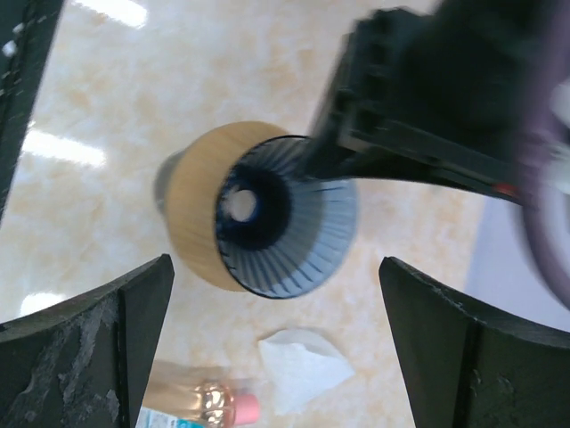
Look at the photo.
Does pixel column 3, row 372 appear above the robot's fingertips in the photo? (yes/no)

No.

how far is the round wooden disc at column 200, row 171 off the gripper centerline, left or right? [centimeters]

Probably 5.0cm left.

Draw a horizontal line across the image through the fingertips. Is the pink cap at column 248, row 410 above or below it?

The pink cap at column 248, row 410 appears below the fingertips in the image.

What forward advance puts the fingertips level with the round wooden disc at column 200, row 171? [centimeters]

8.5cm from the fingertips.

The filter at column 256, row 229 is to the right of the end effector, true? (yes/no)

no

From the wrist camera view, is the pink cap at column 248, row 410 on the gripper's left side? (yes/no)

yes

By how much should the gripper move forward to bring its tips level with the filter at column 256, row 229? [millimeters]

The filter at column 256, row 229: 79mm.

